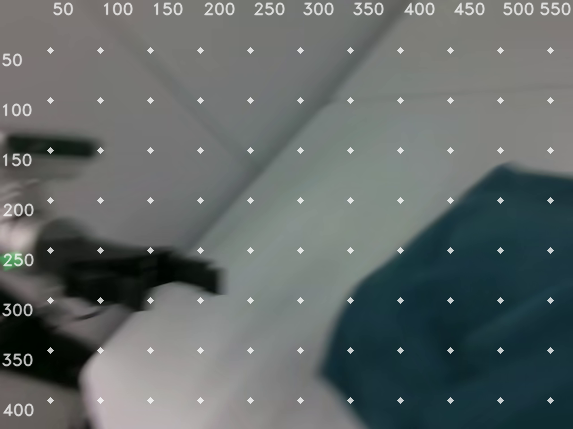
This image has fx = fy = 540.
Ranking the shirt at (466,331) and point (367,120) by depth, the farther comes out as point (367,120).
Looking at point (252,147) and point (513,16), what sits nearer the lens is point (513,16).
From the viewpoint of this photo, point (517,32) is 60.2 centimetres away.
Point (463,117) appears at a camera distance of 56.0 centimetres.
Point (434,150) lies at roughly 55.3 centimetres from the camera.
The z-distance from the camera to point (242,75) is 88.9 centimetres.
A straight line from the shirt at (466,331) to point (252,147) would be 60.7 centimetres long.
